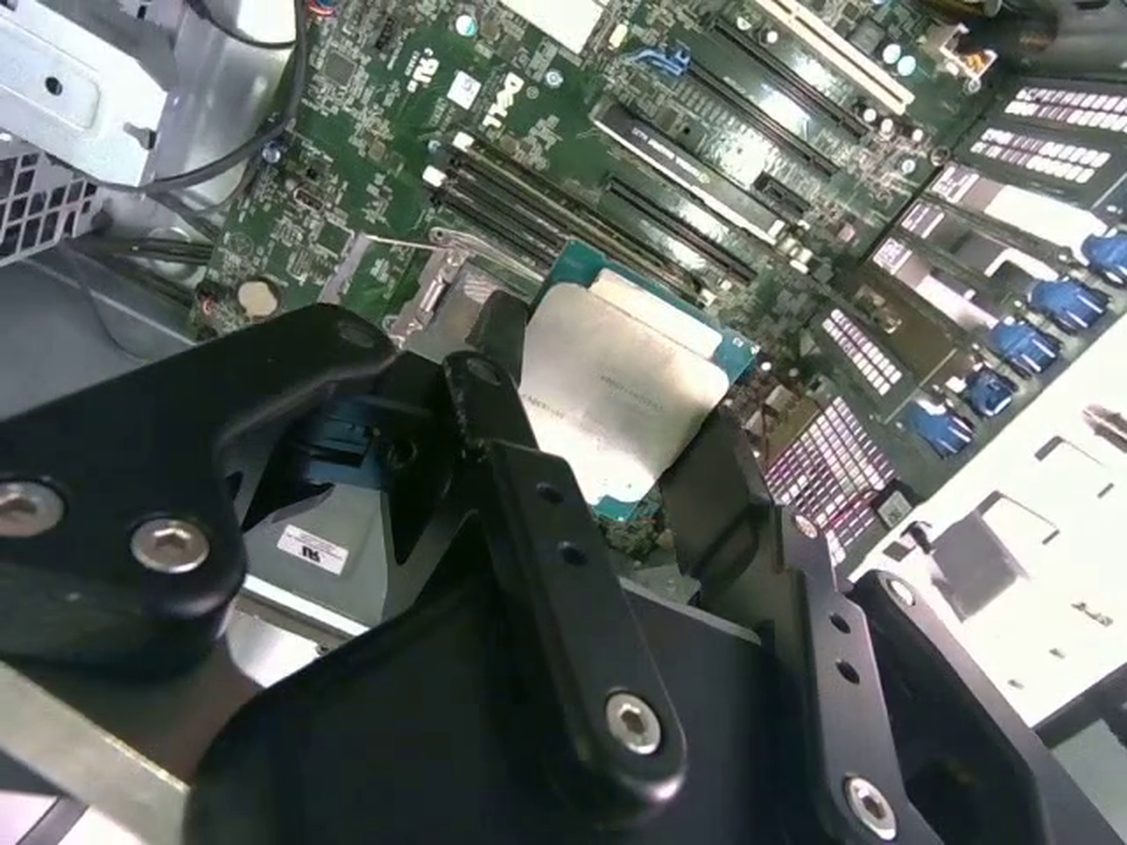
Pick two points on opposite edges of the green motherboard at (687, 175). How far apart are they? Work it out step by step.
Physical size ≈ 33.4 cm
Edge pixels: (257, 175), (934, 175)
Size in the image = 934 - 257 = 677 px
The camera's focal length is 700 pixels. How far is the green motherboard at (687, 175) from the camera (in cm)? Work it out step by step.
Distance = focal length * physical size / size in the image = 700 * 33.4 / 677 = 34.5 cm
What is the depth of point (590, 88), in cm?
32.3
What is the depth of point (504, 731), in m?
0.065
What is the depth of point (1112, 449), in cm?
42.3
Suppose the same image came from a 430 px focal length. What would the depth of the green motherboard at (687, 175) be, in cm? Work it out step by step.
Distance = focal length * physical size / size in the image = 430 * 33.4 / 677 = 21.2 cm
